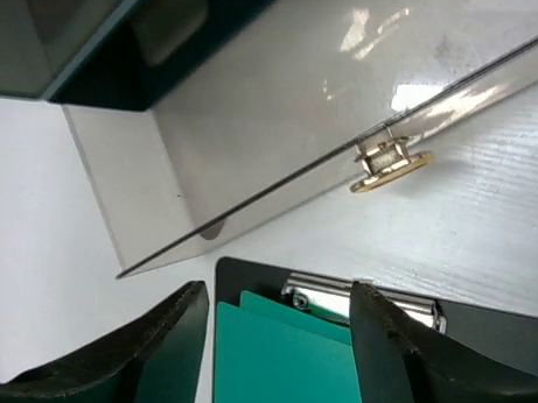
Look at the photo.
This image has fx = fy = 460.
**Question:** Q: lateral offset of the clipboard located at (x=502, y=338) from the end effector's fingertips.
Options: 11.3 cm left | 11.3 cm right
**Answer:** 11.3 cm right

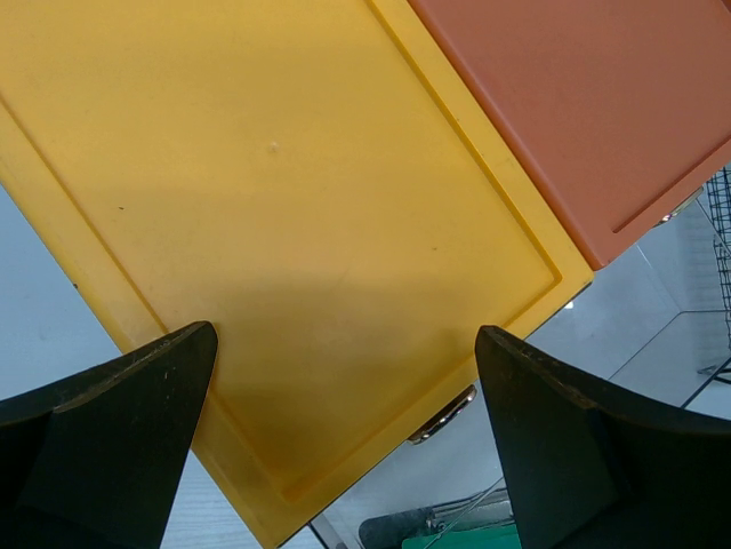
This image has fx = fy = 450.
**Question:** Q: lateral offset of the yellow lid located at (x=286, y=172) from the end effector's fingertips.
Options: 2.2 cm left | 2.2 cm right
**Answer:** 2.2 cm left

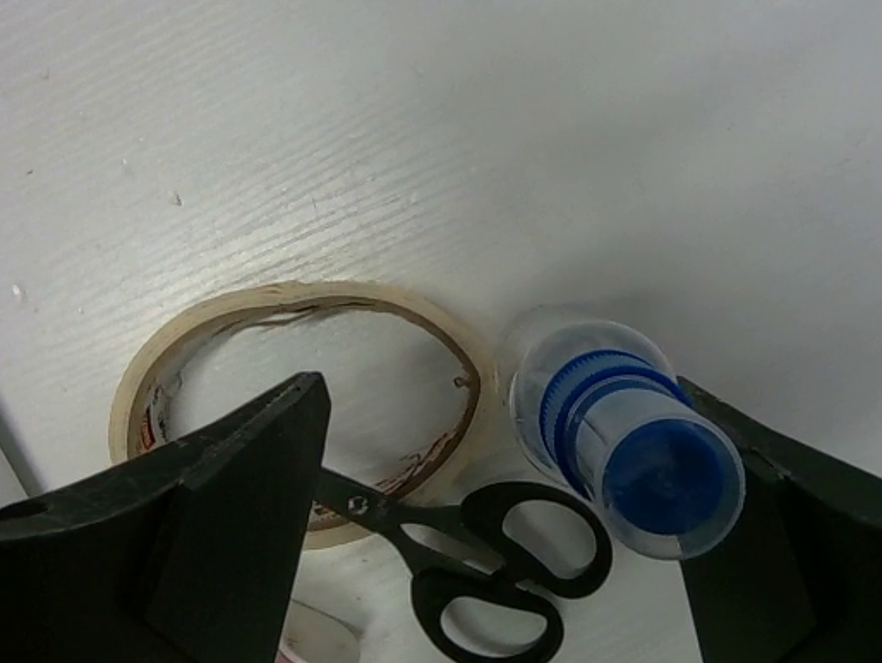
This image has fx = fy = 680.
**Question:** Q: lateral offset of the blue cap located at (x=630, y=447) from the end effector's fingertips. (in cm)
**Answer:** 1.8 cm right

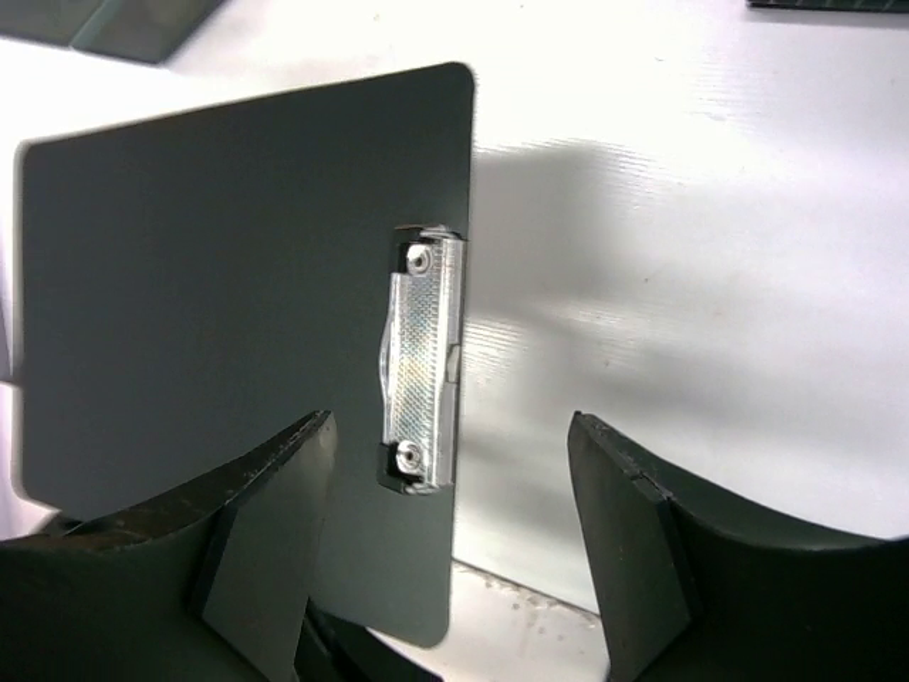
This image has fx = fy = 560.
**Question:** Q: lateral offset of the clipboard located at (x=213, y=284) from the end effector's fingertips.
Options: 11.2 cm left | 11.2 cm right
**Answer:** 11.2 cm left

